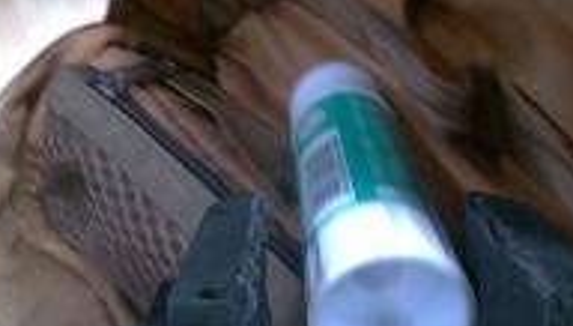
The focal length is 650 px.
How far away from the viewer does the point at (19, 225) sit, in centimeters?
17.1 cm
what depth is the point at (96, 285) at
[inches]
6.5 in
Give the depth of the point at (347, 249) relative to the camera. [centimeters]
8.5 cm
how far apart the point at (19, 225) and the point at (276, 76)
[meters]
0.082 m
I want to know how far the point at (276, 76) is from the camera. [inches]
7.6 in
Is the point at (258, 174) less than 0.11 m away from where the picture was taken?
no
